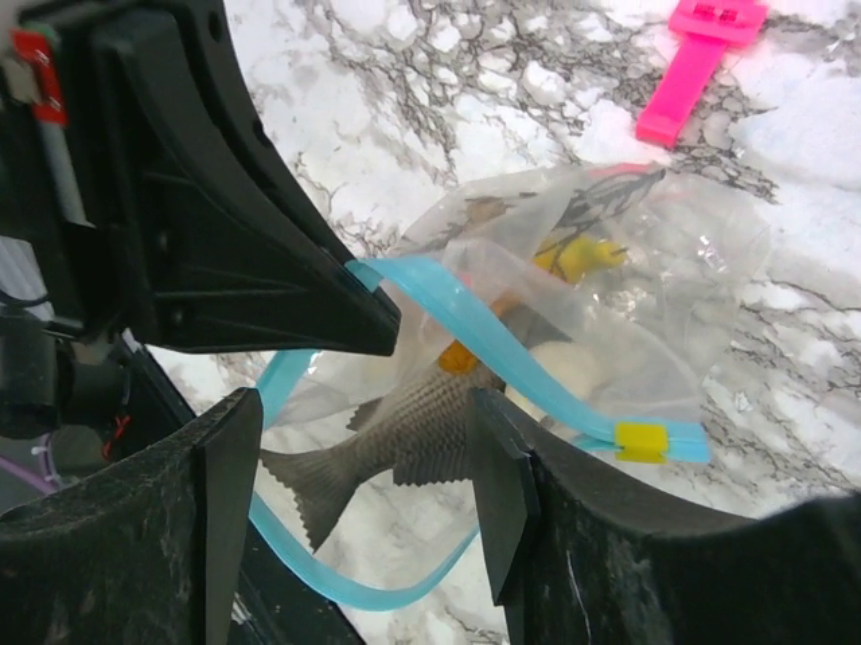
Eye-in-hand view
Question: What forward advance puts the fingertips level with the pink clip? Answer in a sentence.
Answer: Looking down the gripper's axis, the fingertips are behind the pink clip by 26.8 cm.

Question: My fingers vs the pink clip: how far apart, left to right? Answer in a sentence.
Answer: The side offset from the fingertips to the pink clip works out to 21.2 cm to the right.

